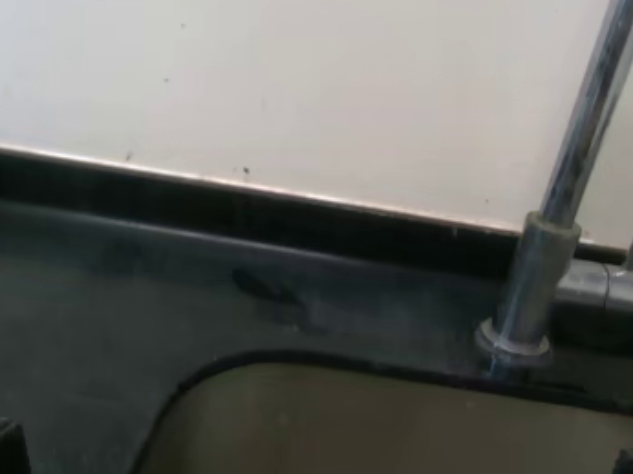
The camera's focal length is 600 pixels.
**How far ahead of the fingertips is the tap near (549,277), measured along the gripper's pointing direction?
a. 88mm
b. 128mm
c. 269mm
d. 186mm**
c

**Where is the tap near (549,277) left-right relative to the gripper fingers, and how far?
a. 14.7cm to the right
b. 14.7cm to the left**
a

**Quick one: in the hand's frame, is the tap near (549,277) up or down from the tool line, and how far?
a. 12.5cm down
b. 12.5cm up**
a

